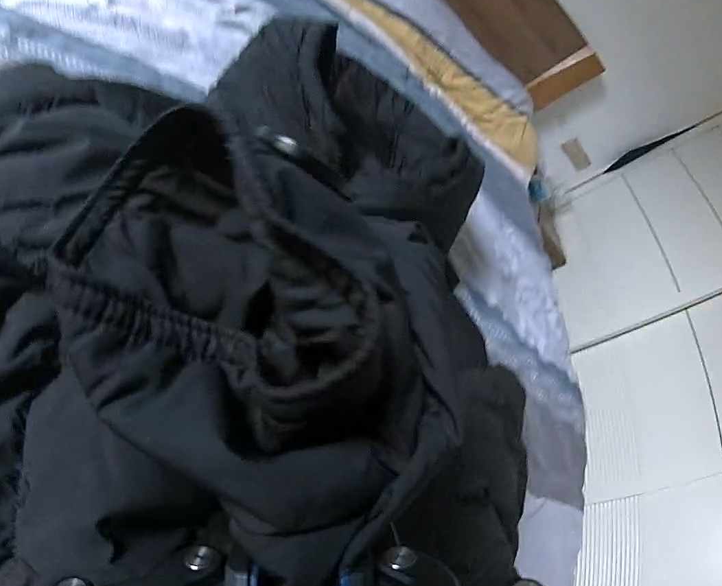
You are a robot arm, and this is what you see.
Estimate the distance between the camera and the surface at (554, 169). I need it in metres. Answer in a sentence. The distance from the camera to the surface at (554, 169) comes out to 1.732m.
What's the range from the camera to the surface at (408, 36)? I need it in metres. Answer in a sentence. Looking through the camera, the surface at (408, 36) is about 0.956m away.
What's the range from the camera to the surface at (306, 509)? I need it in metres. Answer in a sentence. The image puts the surface at (306, 509) at a depth of 0.078m.
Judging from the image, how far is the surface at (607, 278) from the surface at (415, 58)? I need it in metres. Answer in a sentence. A string stretched from the surface at (607, 278) to the surface at (415, 58) would measure 1.093m.
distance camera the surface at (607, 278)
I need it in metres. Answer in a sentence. The camera sees the surface at (607, 278) at a depth of 1.473m.
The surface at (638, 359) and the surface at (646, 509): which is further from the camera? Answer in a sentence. Between the surface at (638, 359) and the surface at (646, 509), the one lying at greater depth is the surface at (638, 359).
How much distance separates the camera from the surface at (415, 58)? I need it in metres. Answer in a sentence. The z-distance from the camera to the surface at (415, 58) is 0.971m.
